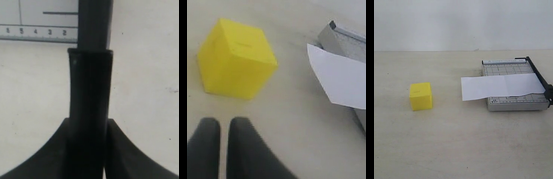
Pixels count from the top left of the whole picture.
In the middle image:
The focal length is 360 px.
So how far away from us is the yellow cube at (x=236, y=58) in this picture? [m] 0.365 m
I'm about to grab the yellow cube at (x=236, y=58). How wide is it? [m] 0.091 m
